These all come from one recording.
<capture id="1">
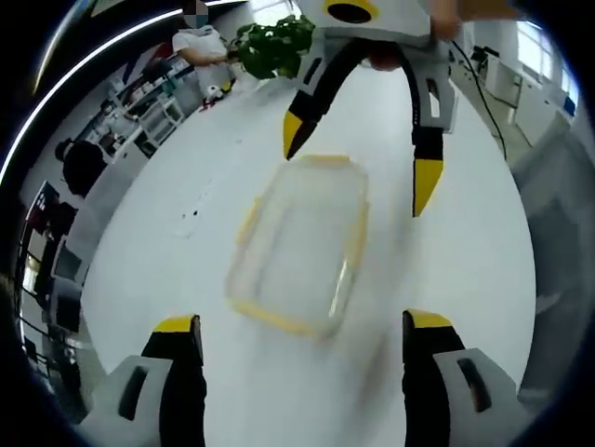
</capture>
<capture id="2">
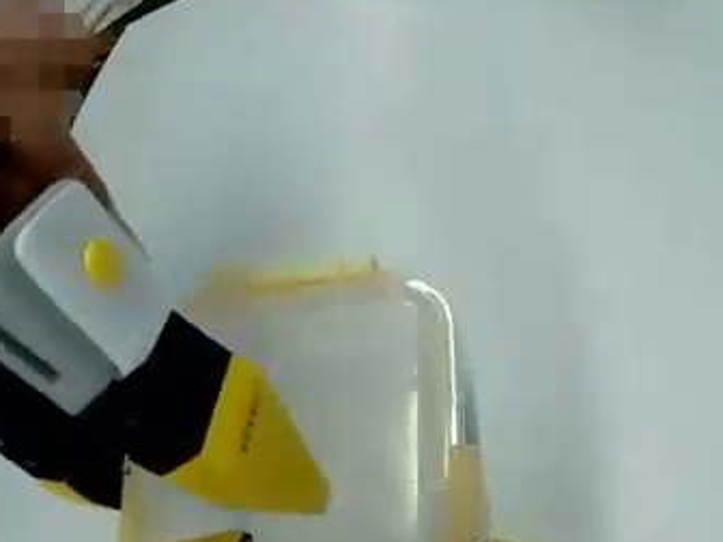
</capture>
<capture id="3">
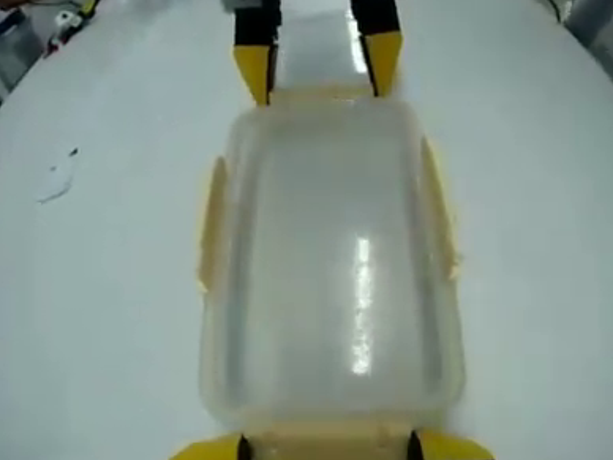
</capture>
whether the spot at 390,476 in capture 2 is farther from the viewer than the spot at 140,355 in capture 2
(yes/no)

yes

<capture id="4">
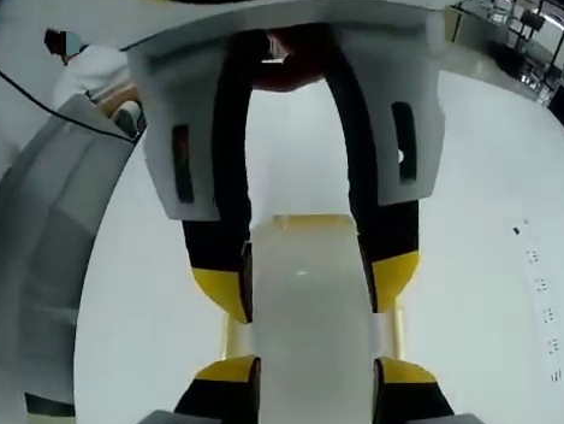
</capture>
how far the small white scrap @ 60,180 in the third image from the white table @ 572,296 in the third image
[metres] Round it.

about 0.43 m

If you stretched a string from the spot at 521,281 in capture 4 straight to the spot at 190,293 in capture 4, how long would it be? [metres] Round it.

about 0.39 m

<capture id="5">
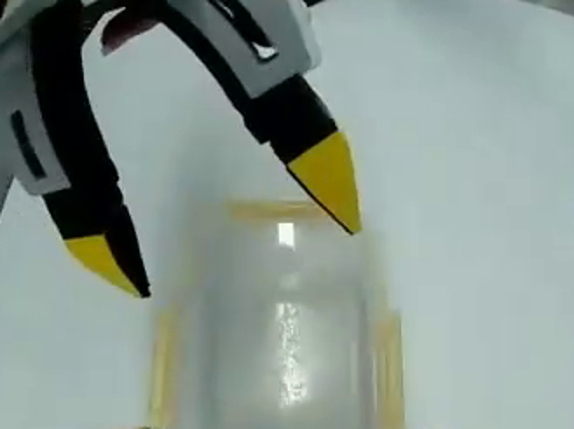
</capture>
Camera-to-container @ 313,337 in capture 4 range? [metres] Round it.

about 0.20 m

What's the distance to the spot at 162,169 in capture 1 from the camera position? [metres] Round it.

about 0.52 m

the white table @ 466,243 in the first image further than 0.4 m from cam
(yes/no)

no

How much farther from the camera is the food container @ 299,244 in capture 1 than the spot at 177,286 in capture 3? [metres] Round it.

0.06 m

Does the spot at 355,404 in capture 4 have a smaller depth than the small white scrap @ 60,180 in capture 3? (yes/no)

yes

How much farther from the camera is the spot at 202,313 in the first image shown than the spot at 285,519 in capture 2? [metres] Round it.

0.05 m

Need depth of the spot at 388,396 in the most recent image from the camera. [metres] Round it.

about 0.21 m

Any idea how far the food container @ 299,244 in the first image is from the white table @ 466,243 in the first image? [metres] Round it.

about 0.22 m

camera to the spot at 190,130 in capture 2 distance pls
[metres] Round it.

about 0.33 m

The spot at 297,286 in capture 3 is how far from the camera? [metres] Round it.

about 0.17 m

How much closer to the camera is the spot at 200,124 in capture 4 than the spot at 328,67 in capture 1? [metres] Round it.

0.05 m

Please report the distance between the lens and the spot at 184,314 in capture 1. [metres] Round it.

about 0.24 m

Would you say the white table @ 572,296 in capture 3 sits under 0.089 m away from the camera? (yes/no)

no

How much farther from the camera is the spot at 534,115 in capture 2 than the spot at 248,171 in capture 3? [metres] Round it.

0.05 m

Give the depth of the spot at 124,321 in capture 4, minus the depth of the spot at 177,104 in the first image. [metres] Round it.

-1.71 m

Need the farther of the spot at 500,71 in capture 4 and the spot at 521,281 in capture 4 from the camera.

the spot at 500,71 in capture 4

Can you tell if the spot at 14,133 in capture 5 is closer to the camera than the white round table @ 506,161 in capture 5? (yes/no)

yes

